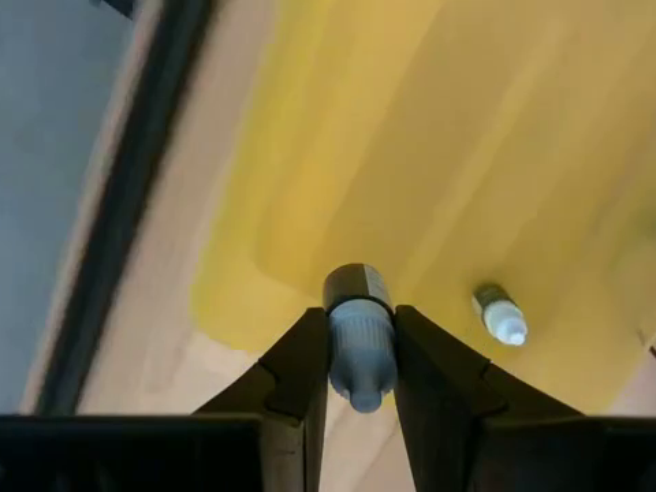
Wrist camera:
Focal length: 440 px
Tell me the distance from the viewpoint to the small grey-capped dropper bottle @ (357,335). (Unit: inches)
3.7
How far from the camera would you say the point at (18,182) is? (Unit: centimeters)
109.7
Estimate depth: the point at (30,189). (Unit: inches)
43.3
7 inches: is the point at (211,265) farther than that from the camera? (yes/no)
yes
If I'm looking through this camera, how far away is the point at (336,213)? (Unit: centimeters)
24.7
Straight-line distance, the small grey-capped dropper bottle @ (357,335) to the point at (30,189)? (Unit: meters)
1.269
